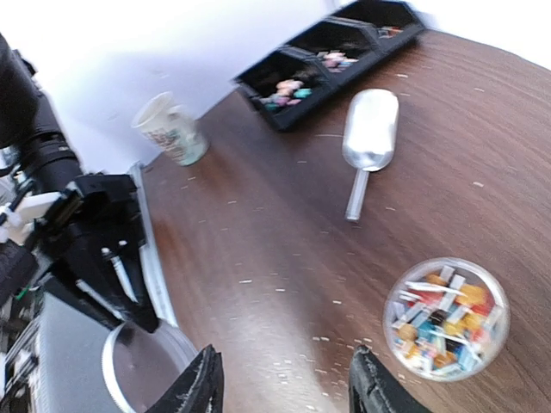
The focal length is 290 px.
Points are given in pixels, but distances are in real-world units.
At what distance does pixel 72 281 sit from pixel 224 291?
9.41 inches

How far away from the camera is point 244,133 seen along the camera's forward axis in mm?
551

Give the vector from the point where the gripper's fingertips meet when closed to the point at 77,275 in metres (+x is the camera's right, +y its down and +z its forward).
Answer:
(-0.125, -0.011, 0.053)

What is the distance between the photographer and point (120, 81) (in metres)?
0.59

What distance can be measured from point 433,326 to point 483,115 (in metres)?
0.31

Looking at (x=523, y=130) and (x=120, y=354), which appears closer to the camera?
(x=120, y=354)

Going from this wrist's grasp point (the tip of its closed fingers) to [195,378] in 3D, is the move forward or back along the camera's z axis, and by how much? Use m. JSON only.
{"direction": "back", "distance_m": 0.022}

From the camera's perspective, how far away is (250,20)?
0.65 metres

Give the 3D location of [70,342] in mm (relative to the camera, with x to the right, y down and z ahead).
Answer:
(-453, 297, 470)

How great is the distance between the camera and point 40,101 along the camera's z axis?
0.16m

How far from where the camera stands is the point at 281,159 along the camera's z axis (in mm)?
461

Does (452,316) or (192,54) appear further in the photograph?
(192,54)

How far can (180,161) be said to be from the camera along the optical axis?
575 millimetres

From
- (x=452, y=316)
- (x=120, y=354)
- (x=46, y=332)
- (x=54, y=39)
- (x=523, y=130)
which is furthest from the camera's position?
(x=46, y=332)

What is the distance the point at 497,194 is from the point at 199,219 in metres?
0.44

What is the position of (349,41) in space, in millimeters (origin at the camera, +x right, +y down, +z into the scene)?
(140, -325, 510)

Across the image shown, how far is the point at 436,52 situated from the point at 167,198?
23.39 inches

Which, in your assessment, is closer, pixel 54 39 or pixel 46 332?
pixel 54 39

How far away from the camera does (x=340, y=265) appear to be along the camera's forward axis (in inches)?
12.60

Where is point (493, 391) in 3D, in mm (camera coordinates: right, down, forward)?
(191, 167, 174)

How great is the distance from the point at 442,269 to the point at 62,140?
0.29 m

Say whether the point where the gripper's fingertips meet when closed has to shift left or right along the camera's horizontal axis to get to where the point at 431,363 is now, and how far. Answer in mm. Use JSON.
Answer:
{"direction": "right", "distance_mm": 112}

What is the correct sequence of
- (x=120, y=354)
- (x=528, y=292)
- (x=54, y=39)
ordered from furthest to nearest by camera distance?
(x=54, y=39) > (x=528, y=292) > (x=120, y=354)

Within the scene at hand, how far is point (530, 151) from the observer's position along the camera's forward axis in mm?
267

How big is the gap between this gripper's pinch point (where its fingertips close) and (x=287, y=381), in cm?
22.4

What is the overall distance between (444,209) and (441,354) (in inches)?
6.75

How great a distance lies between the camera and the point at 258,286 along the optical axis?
1.164 ft
